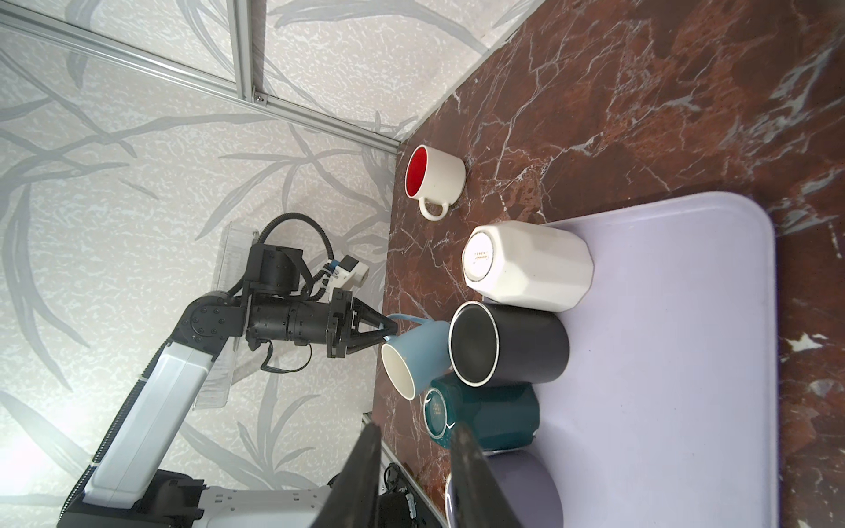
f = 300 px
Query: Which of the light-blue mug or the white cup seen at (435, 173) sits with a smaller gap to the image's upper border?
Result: The white cup
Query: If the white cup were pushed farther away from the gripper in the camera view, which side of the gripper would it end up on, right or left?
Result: Right
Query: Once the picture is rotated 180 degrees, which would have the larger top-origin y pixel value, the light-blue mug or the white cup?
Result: The white cup
